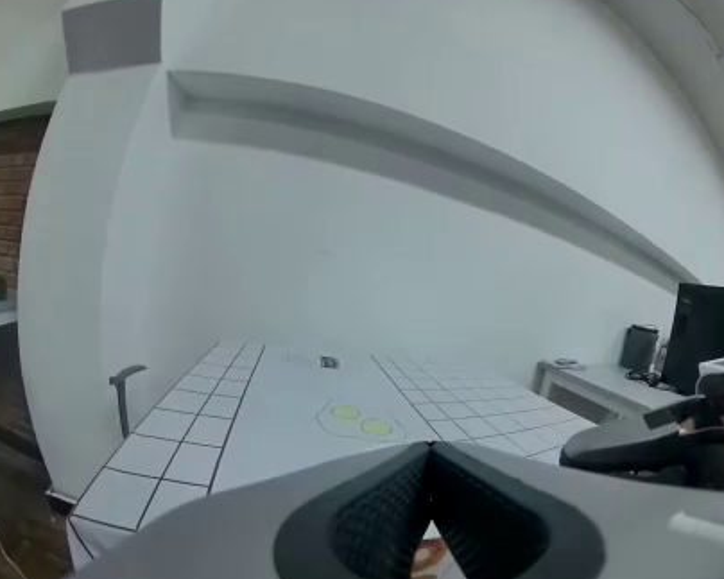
Which one is less deep in the scene, the surface at (472, 436) or the surface at (665, 165)?
the surface at (472, 436)

Can you tell me which is farther away, the surface at (640, 362) or the surface at (552, 167)?
the surface at (640, 362)

From the surface at (305, 153), how far is the surface at (665, 165)?
2039 mm

